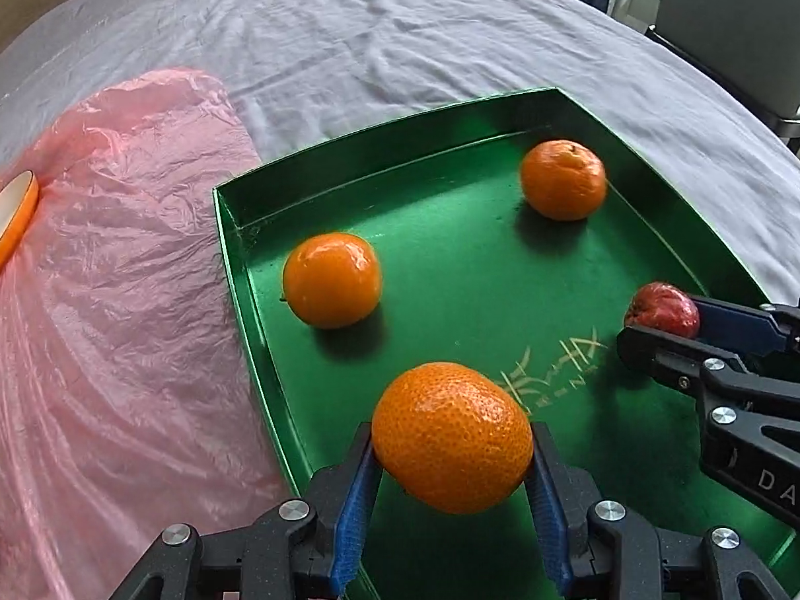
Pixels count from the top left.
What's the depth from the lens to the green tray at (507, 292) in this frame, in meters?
Maybe 0.185 m.
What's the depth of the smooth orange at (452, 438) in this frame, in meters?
Maybe 0.090 m.
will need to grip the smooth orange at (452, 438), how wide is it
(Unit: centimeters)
About 4.1 cm.
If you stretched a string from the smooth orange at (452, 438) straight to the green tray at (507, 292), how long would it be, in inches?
It comes to 4.2 in.
